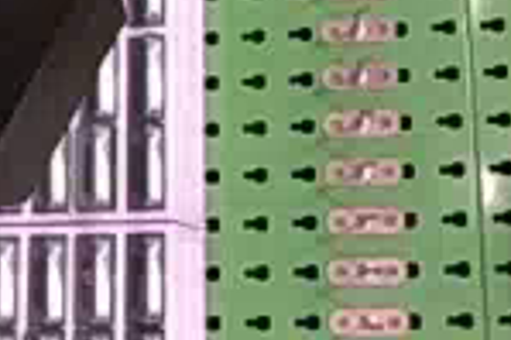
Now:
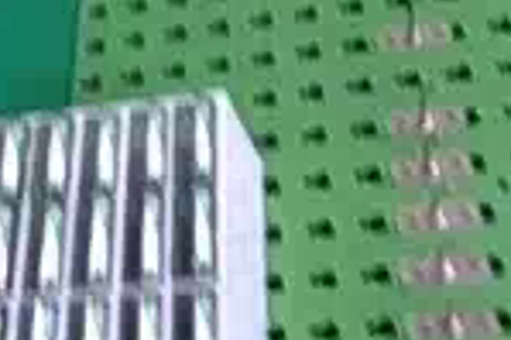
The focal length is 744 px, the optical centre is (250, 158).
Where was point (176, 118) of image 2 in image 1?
out of view
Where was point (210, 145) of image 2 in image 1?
out of view
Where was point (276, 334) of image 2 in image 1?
[210, 82]
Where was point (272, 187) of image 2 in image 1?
out of view
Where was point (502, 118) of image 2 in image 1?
out of view
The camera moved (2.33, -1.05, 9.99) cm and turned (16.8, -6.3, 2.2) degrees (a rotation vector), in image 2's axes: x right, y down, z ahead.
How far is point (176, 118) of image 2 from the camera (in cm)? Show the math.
Same point in image 1: out of view, so can't triangulate
Depth: about 62.3 cm
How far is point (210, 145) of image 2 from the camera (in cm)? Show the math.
Same point in image 1: out of view, so can't triangulate
Depth: about 59.2 cm
